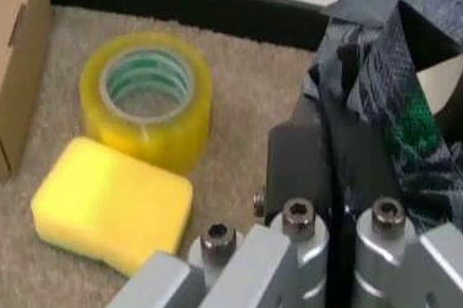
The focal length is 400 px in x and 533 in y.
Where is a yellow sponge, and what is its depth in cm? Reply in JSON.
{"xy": [108, 207], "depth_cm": 31.3}
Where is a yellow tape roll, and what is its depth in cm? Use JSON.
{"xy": [152, 61], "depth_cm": 40.6}
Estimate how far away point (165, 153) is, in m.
0.357
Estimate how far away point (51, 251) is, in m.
0.311
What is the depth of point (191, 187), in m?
0.342
